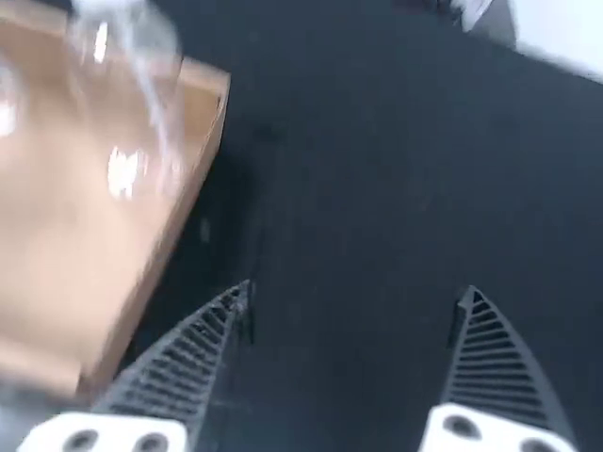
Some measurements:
**Question:** Looking at this photo, is pixel (40, 49) farther from the camera than pixel (553, 295)? Return a boolean.
**Answer:** false

**Question:** What distance separates pixel (234, 221) from the camera? I need it in mm. Answer in a sentence.
**Answer:** The camera is 228 millimeters from pixel (234, 221).

**Question:** How far away from the viewer does pixel (557, 333) sit? I need it in mm. Tell me briefly.
**Answer:** Somewhere near 245 millimeters.

**Question:** In this photo, does pixel (86, 265) lie less than 300 millimeters from the point the shot was taken from? Return a boolean.
**Answer:** true

**Question:** What distance is pixel (73, 190) from the camera at? I need it in mm. Tell me briefly.
**Answer:** Around 211 millimeters.

